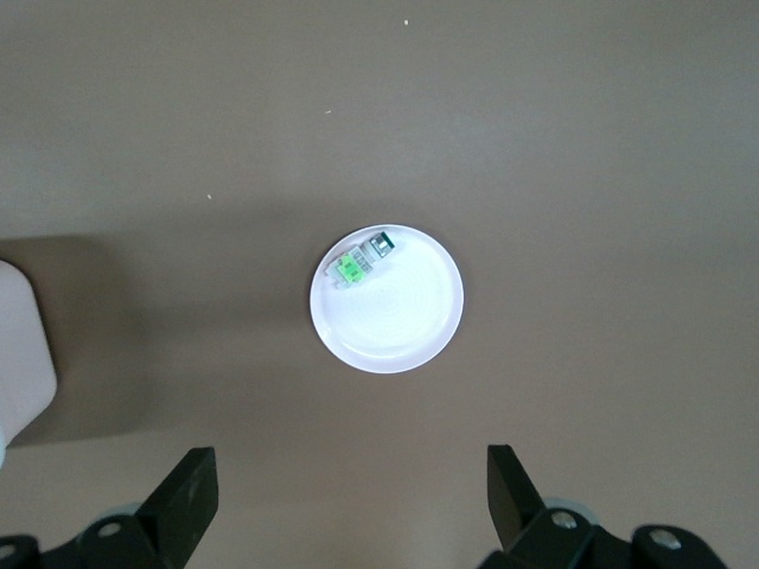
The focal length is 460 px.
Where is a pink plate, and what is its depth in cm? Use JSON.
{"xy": [397, 320], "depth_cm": 57.3}
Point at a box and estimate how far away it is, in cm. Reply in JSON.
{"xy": [18, 356], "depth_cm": 48.0}
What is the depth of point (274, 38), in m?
0.497
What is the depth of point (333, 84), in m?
0.511
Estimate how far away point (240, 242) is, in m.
0.542
